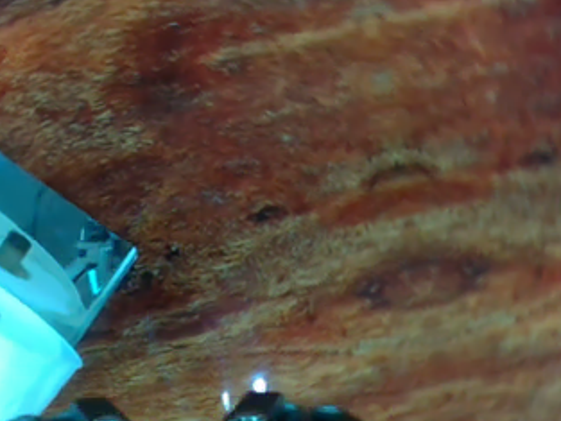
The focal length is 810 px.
Let me check the distance from the spot at pixel column 373, row 18 to the spot at pixel column 441, row 378. Give it in cm.
Going straight from the spot at pixel column 373, row 18 to the spot at pixel column 441, row 378 covers 20.0 cm.
Identify the one closer to the camera: the spot at pixel column 339, row 307 or the spot at pixel column 13, row 334.
Comparing the spot at pixel column 339, row 307 with the spot at pixel column 13, row 334, the nearer to the camera is the spot at pixel column 13, row 334.
Find out if the spot at pixel column 190, row 158 is farther than 20 cm from the camera
Return a boolean.
True
